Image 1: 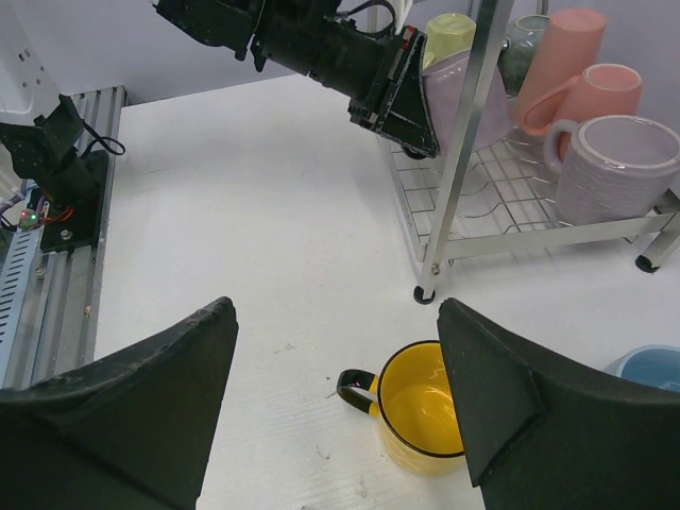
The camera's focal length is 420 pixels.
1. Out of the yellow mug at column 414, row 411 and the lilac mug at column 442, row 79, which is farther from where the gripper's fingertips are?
the lilac mug
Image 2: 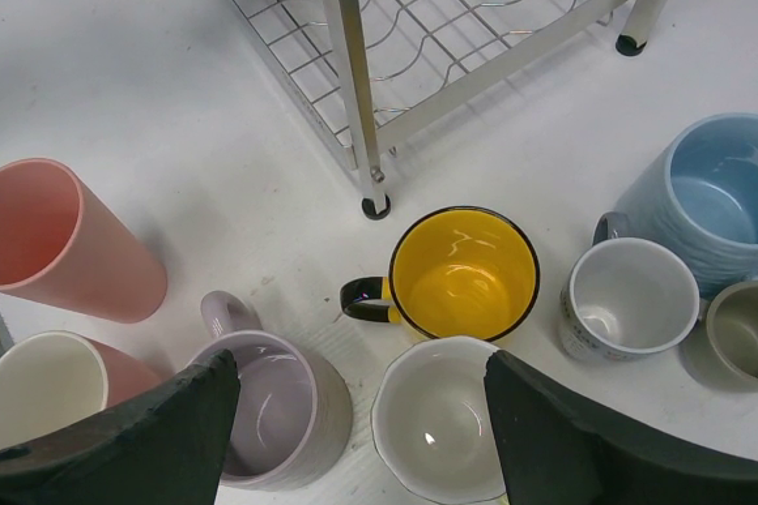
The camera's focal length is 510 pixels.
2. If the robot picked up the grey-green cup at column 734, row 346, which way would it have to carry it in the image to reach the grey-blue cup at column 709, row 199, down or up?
up
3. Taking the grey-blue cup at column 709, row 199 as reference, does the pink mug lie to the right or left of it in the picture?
left
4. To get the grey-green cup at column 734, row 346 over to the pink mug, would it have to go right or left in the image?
left
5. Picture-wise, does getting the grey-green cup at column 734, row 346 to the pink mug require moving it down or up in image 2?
up
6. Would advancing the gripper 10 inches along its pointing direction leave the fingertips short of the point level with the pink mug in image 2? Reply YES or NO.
NO
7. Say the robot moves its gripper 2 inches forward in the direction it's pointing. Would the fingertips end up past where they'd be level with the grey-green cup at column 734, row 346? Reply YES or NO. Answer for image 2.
NO
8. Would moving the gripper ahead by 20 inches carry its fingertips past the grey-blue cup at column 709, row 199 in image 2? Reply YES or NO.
YES
